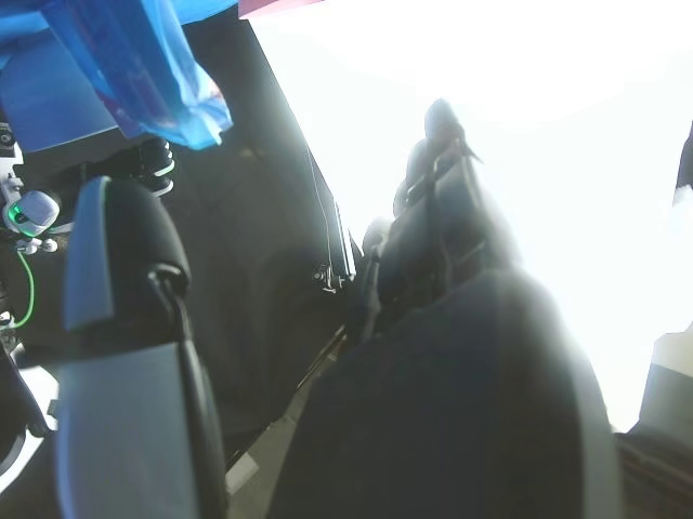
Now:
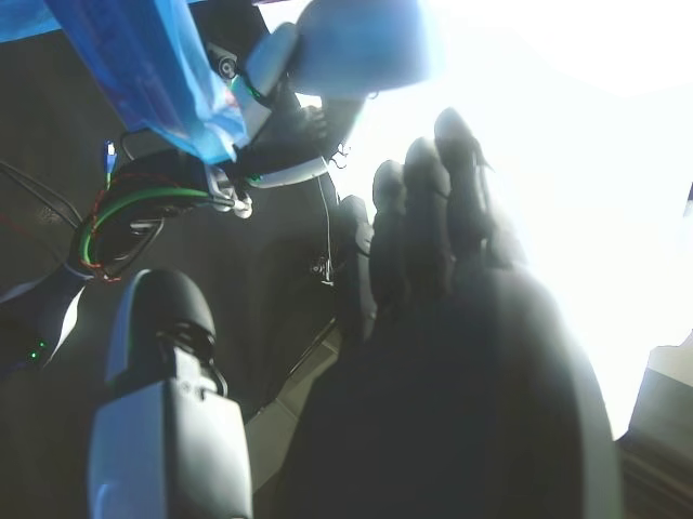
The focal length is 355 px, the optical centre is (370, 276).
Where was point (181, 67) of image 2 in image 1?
[166, 58]
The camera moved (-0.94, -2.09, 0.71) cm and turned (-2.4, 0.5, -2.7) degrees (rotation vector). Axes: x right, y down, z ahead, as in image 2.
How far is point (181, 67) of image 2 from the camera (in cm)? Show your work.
In image 1: (166, 58)
Lens distortion: small
Corrected for the turn = (166, 58) rotated by (2.4, -0.5, 2.7) degrees = (167, 26)
Shift in y = 26 - 67 = -41 px
Pixels from centre = 26 - 276 = -250 px
Depth = (focal length * move down - pixels from centre * move ahead) / shift = (355 * (-2.09) - (-250) * 0.71) / (-41) = (-741.95 - (-177.5)) / (-41) = -564.45 / (-41) = 13.8 cm
